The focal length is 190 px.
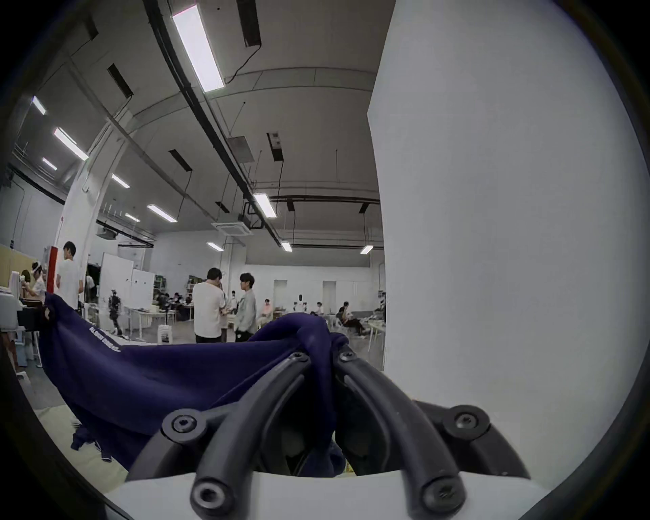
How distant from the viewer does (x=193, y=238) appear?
875.0 centimetres

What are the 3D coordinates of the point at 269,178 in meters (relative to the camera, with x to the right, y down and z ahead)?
(-1.896, -2.840, 6.088)

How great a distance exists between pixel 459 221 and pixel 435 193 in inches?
6.93

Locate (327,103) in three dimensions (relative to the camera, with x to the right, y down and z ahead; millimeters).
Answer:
(47, -3495, 3349)

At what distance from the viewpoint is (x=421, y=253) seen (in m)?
0.706

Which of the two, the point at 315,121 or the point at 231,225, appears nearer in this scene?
the point at 315,121

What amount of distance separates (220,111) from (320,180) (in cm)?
395.2

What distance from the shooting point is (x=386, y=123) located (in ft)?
3.291

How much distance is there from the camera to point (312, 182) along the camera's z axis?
6.388m

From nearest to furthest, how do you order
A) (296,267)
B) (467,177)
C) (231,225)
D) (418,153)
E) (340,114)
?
(467,177) < (418,153) < (340,114) < (231,225) < (296,267)

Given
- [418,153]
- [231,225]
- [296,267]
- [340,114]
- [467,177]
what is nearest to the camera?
[467,177]

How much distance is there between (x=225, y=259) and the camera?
8.870 meters

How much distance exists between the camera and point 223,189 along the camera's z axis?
21.066ft

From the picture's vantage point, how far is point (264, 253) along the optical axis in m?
9.104

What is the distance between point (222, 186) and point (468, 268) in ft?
25.221

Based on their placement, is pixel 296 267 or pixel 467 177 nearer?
pixel 467 177

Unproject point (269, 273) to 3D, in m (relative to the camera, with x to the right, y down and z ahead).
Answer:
(-2.651, 0.616, 8.912)

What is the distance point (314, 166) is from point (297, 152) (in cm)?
81.7

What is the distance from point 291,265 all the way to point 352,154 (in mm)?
5770

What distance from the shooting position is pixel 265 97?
3091 mm

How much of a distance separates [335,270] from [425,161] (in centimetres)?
865.4

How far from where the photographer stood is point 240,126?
12.611 feet

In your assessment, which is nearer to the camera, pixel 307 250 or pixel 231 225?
pixel 231 225
